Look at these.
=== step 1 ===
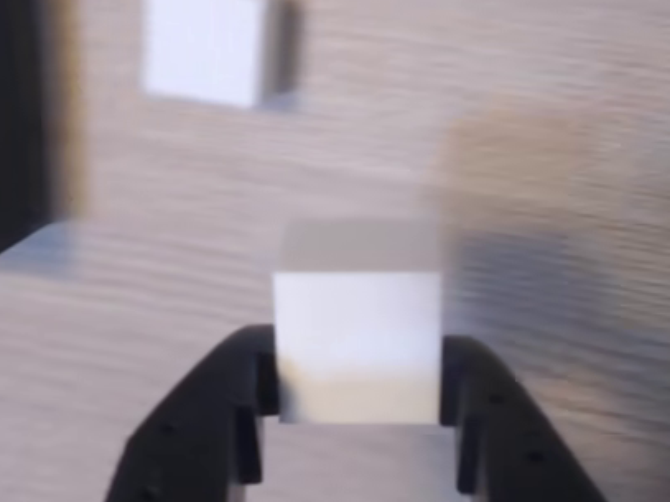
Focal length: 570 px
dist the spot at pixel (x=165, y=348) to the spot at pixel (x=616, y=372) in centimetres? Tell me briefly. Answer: Estimated: 17.1 centimeters.
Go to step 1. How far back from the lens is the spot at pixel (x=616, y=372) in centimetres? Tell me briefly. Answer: Its depth is about 20.0 centimeters.
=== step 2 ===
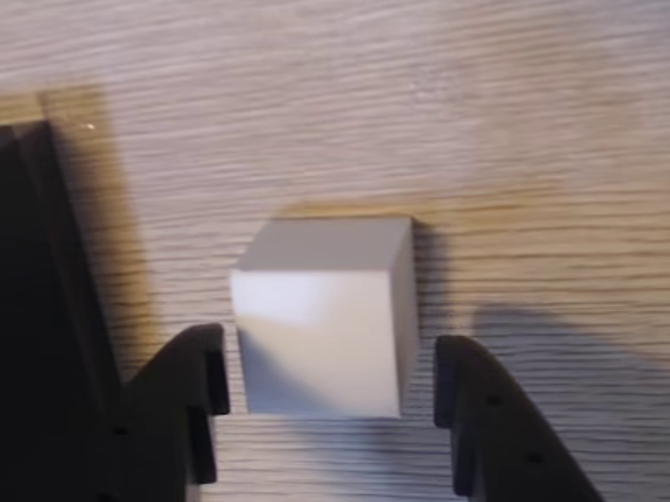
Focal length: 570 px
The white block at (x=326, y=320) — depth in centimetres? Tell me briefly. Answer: Around 12.2 centimeters.
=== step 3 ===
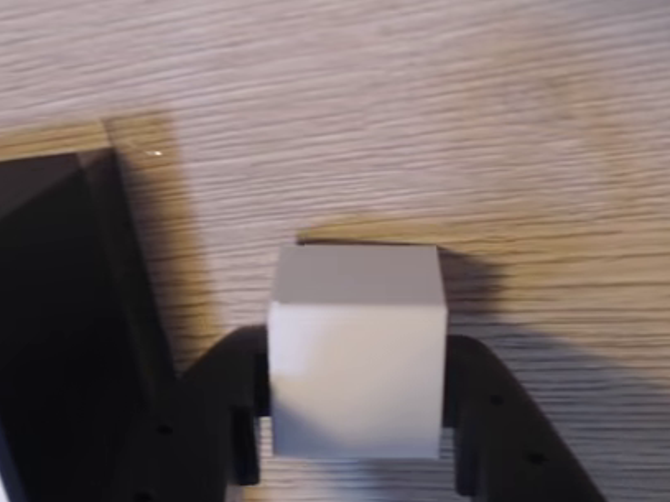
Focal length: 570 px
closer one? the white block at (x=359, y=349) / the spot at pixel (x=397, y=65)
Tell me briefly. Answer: Going with the white block at (x=359, y=349).
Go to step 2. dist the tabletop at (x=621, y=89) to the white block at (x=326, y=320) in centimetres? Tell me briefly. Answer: I'd say 8.5 centimeters.
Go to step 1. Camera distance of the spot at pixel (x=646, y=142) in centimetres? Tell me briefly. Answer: Around 20.2 centimeters.
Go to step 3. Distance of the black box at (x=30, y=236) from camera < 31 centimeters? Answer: yep
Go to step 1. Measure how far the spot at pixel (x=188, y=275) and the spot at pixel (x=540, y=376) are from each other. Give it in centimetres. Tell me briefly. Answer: Roughly 14.0 centimeters in a straight line.
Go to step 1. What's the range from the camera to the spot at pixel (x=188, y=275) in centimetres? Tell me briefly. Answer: 22.6 centimeters, roughly.
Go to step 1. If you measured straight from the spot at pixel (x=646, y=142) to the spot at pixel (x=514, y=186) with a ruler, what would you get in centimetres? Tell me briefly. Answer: The distance is about 4.6 centimeters.
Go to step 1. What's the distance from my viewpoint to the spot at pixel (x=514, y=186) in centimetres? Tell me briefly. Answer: 21.1 centimeters or so.
